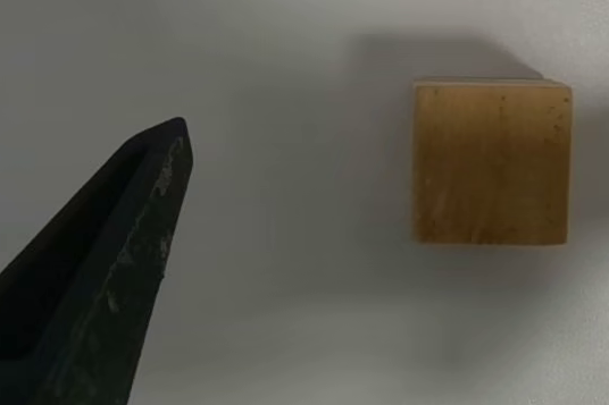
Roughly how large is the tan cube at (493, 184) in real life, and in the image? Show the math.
Physical size ≈ 2.7 cm
Edge pixels: (493, 78), (493, 244)
Size in pixels = 244 - 78 = 166 px
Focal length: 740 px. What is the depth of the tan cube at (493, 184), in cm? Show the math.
Depth = focal length * physical size / size in pixels = 740 * 2.7 / 166 = 12.0 cm
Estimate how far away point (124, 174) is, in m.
0.104
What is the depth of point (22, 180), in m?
0.148
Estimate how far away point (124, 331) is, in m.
0.091
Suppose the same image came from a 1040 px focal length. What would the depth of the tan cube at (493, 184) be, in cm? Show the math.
Depth = focal length * physical size / size in pixels = 1040 * 2.7 / 166 = 16.9 cm
